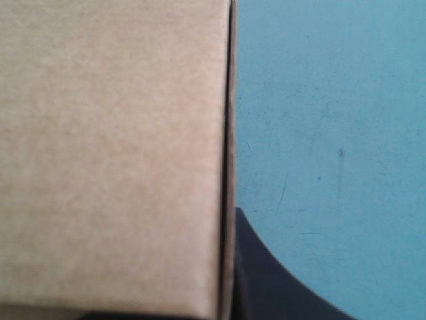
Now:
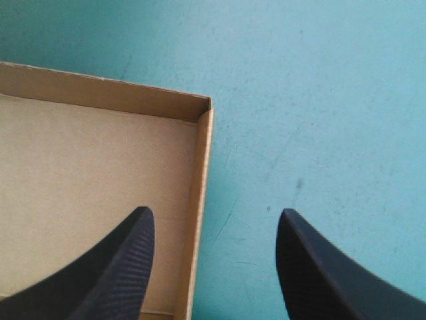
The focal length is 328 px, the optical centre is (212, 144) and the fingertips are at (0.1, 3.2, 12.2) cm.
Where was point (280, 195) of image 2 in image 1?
[326, 164]
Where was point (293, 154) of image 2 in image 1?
[328, 128]
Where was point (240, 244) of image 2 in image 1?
[301, 215]
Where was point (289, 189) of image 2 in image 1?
[333, 159]
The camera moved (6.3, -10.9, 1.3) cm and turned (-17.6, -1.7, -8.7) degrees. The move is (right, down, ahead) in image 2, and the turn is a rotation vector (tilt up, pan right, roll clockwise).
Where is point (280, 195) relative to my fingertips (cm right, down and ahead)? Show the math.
Same point in image 1: (326, 164)
Lens distortion: small
Corrected for the turn = (326, 164) rotated by (17.6, 1.7, 8.7) degrees = (343, 80)
Shift in y = 80 - 195 = -115 px
Pixels from centre = 80 - 144 = -64 px
Depth = (focal length × move down - pixels from centre × move ahead) / shift = (328 × (-10.9) - (-64) × 1.3) / (-115) = (-3575.2 - (-83.2)) / (-115) = -3492 / (-115) = 30.4 cm
Right of the camera = (x - centre x) × depth / focal length = (280 - 212) × 30.4 / 328 = 6.3 cm
Down from the camera = (y - centre y) × depth / focal length = (195 - 144) × 30.4 / 328 = 4.7 cm
From the fingertips = (right, down, depth) - fingertips = (6.3, 4.7, 30.4) - (0.1, 3.2, 12.2) = (6.2, 1.5, 18.2) cm
Would the fingertips close on that exact spot? no
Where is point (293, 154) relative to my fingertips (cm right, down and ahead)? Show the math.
Same point in image 1: (328, 128)
Lens distortion: small
Corrected for the turn = (328, 128) rotated by (17.6, 1.7, 8.7) degrees = (355, 42)
Shift in y = 42 - 154 = -112 px
Pixels from centre = 42 - 144 = -102 px
Depth = (focal length × move down - pixels from centre × move ahead) / shift = (328 × (-10.9) - (-102) × 1.3) / (-112) = (-3575.2 - (-132.6)) / (-112) = -3442.6 / (-112) = 30.7 cm
Right of the camera = (x - centre x) × depth / focal length = (293 - 212) × 30.7 / 328 = 7.6 cm
Down from the camera = (y - centre y) × depth / focal length = (154 - 144) × 30.7 / 328 = 0.9 cm
From the fingertips = (right, down, depth) - fingertips = (7.6, 0.9, 30.7) - (0.1, 3.2, 12.2) = (7.5, -2.3, 18.5) cm
Would the fingertips close on that exact spot? no
